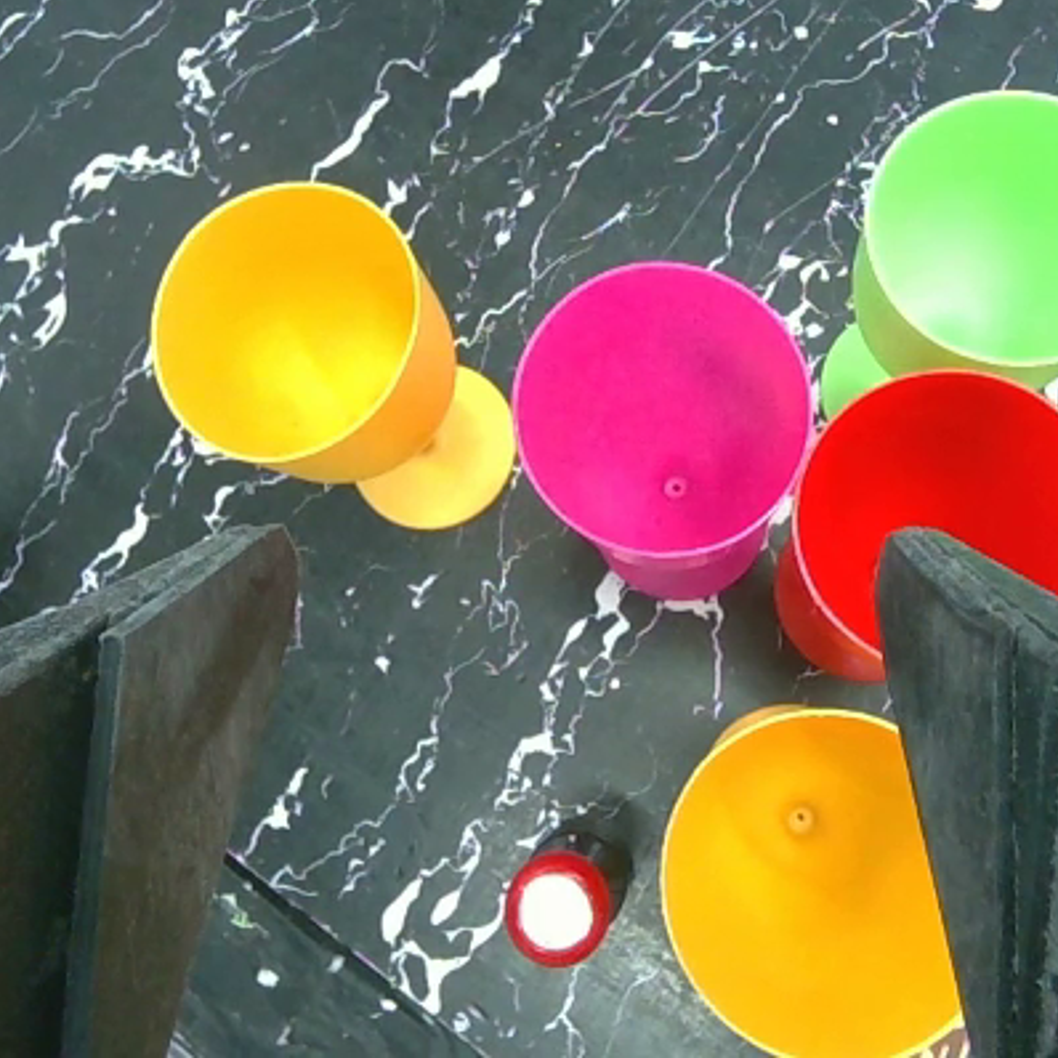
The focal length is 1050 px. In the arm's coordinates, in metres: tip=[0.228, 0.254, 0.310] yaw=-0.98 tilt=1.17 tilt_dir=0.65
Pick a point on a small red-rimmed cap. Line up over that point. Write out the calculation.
Small red-rimmed cap: at (556, 899)
Where the gripper would land: (684, 668)
Offset right in the picture ~ -0.039 m
Offset up in the picture ~ -0.078 m
Picture right, in the arm's axes = (cos(yaw), sin(yaw)) = (cos(-0.98), sin(-0.98)) = (0.557, -0.830)
Picture up, in the arm's axes = (-sin(yaw), cos(yaw)) = (0.830, 0.557)
Move = offset right * picture right + offset up * picture up = -0.039 * (0.557, -0.830) + (-0.078) * (0.830, 0.557) = (-0.086, -0.011) m
New position = tip + move = (0.228, 0.254) + (-0.086, -0.011) = (0.142, 0.243) m
Length of the move = sqrt((-0.086)**2 + (-0.011)**2) = 0.087 m
Lined up before the move (within 0.02 m)? 0.087 >= 0.02, so no
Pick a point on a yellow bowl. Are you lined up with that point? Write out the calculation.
Yellow bowl: at (804, 923)
Where the gripper would land: (684, 668)
Offset right in the picture ~ 0.039 m
Offset up in the picture ~ -0.082 m
Picture right, in the arm's axes = (cos(yaw), sin(yaw)) = (cos(-0.98), sin(-0.98)) = (0.557, -0.830)
Picture up, in the arm's axes = (-sin(yaw), cos(yaw)) = (0.830, 0.557)
Move = offset right * picture right + offset up * picture up = 0.039 * (0.557, -0.830) + (-0.082) * (0.830, 0.557) = (-0.046, -0.078) m
New position = tip + move = (0.228, 0.254) + (-0.046, -0.078) = (0.182, 0.176) m
Length of the move = sqrt((-0.046)**2 + (-0.078)**2) = 0.091 m
Lined up (within 0.02 m)? 0.091 >= 0.02, so no
